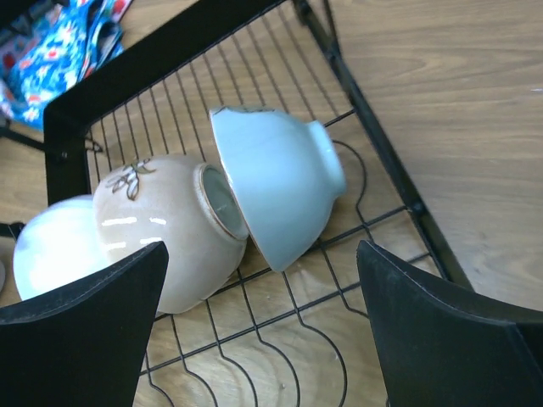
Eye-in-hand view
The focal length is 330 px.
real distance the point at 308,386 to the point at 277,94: 0.256 m
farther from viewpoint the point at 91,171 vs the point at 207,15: the point at 91,171
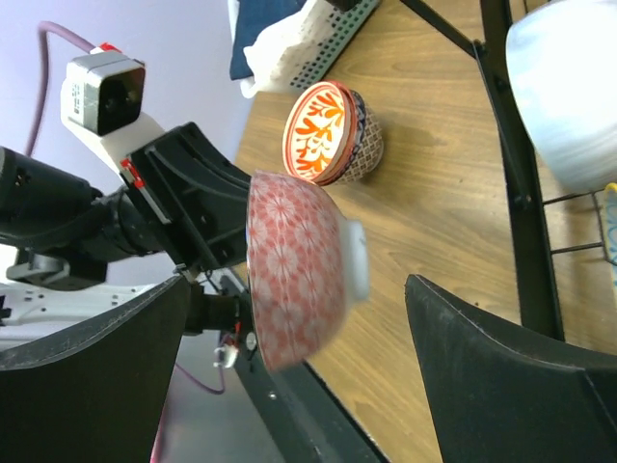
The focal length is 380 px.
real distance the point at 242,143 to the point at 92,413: 0.785 m
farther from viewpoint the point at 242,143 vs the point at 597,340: the point at 242,143
